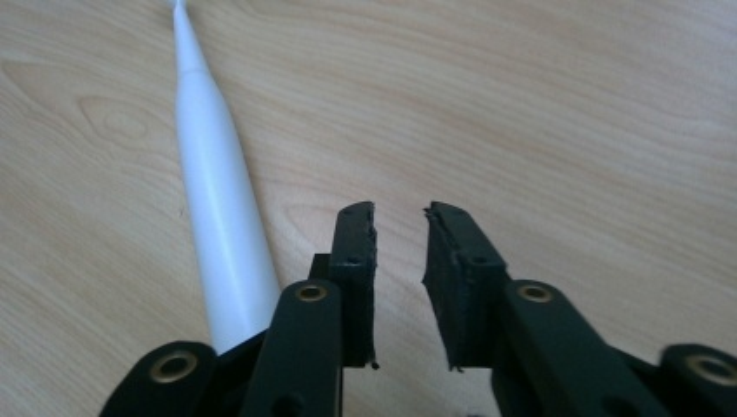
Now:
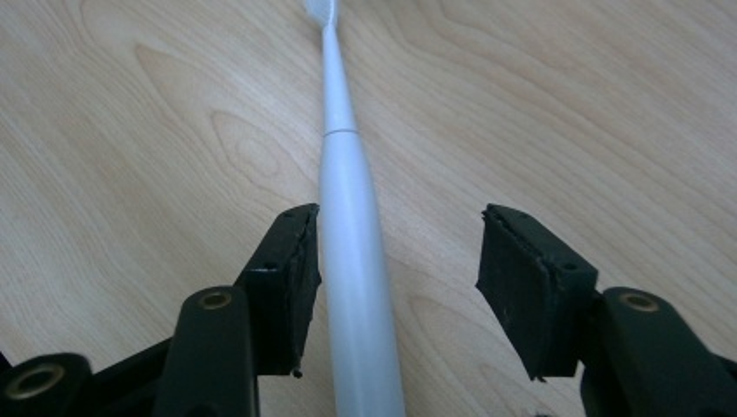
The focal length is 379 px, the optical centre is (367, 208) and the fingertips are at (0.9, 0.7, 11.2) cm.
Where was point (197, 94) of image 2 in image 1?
[64, 88]
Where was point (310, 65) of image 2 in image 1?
[171, 45]
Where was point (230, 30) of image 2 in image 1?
[94, 34]
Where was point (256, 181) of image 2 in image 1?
[125, 145]
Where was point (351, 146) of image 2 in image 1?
[201, 81]
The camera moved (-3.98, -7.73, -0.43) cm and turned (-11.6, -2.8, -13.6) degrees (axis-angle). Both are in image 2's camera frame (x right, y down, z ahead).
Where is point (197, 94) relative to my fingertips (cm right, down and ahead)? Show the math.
Match in image 1: (64, 88)
Lens distortion: small
Without the rotation = (64, 88) rotated by (11.6, 2.8, 13.6) degrees = (110, -70)
Shift in y = -70 - 94 = -164 px
Pixels from centre = -70 - 208 = -278 px
Depth = (focal length * move down - pixels from centre * move ahead) / shift = (379 * (-7.73) - (-278) * (-0.43)) / (-164) = (-2929.67 - 119.54) / (-164) = -3049.21 / (-164) = 18.6 cm
Right of the camera = (x - centre x) * depth / focal length = (197 - 367) * 18.6 / 379 = -8.3 cm
Down from the camera = (y - centre y) * depth / focal length = (94 - 208) * 18.6 / 379 = -5.6 cm
Offset = (right, down, depth) - fingertips = (-8.3, -5.6, 18.6) - (0.9, 0.7, 11.2) = (-9.2, -6.3, 7.4) cm
If I closed now, would that point be between the fingertips? no
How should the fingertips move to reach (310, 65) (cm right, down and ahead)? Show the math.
Match in image 1: (171, 45)
Lens distortion: small
Without the rotation = (171, 45) rotated by (11.6, 2.8, 13.6) degrees = (228, -97)
Shift in y = -97 - 65 = -162 px
Pixels from centre = -97 - 208 = -305 px
Depth = (focal length * move down - pixels from centre * move ahead) / shift = (379 * (-7.73) - (-305) * (-0.43)) / (-162) = (-2929.67 - 131.15) / (-162) = -3060.82 / (-162) = 18.9 cm
Right of the camera = (x - centre x) * depth / focal length = (310 - 367) * 18.9 / 379 = -2.8 cm
Down from the camera = (y - centre y) * depth / focal length = (65 - 208) * 18.9 / 379 = -7.1 cm
Offset = (right, down, depth) - fingertips = (-2.8, -7.1, 18.9) - (0.9, 0.7, 11.2) = (-3.7, -7.8, 7.7) cm
If I closed now, would that point be between the fingertips? no
